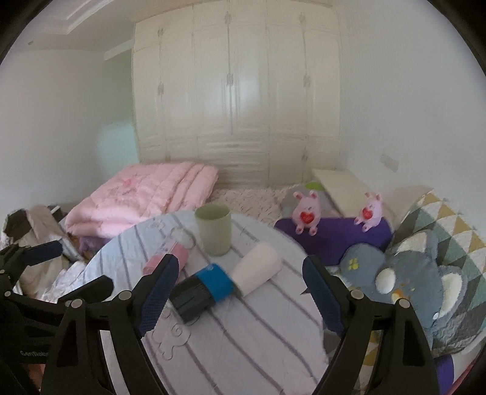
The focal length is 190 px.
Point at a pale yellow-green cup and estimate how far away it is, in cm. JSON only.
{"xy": [216, 235], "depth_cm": 38.0}
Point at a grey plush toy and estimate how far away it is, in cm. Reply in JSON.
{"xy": [378, 280], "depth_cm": 50.3}
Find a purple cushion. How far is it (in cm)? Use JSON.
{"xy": [336, 235], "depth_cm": 69.2}
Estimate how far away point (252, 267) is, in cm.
31.5
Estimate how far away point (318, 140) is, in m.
1.825
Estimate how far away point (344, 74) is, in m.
1.318
